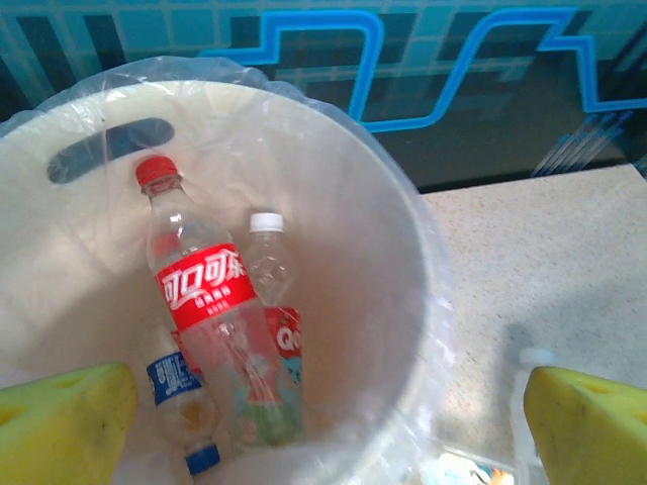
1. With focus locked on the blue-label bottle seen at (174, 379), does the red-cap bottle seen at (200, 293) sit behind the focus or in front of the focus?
in front of the focus
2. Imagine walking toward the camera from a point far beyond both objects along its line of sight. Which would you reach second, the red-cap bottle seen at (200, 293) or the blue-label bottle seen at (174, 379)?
the red-cap bottle
